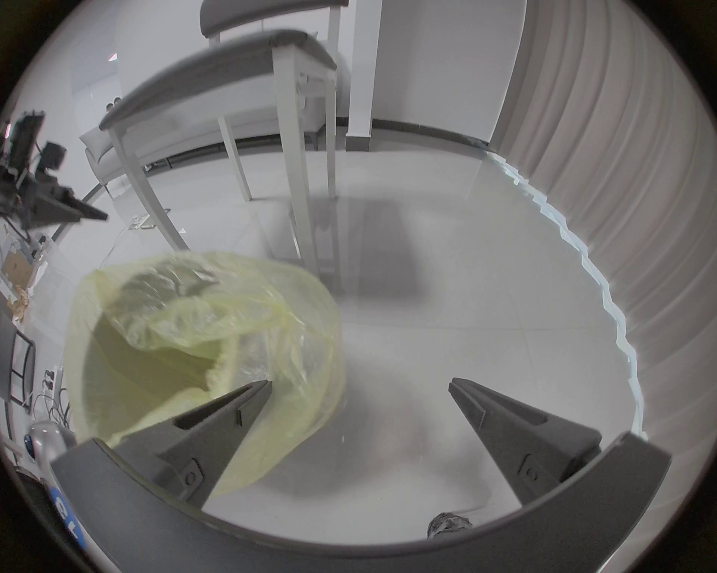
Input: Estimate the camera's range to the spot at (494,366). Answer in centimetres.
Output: 34.2cm
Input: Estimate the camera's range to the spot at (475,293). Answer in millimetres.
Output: 448mm
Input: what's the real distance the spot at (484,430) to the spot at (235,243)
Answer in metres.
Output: 0.652m
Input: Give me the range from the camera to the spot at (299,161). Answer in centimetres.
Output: 23.0cm
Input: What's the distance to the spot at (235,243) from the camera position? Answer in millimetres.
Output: 517mm
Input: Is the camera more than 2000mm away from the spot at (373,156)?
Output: No
